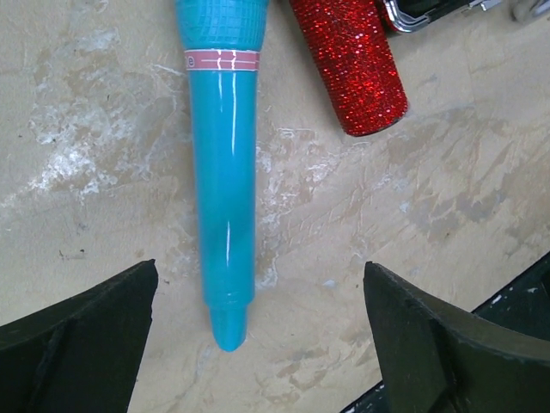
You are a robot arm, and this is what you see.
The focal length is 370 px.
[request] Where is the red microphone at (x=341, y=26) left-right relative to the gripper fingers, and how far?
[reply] Should be 0.039 m to the right.
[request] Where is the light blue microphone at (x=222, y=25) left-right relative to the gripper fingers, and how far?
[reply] Should be 0.017 m to the left.
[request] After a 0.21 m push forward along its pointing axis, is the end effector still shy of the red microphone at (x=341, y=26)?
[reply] No.
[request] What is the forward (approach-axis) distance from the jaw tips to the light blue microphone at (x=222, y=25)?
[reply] I'd say 0.088 m.
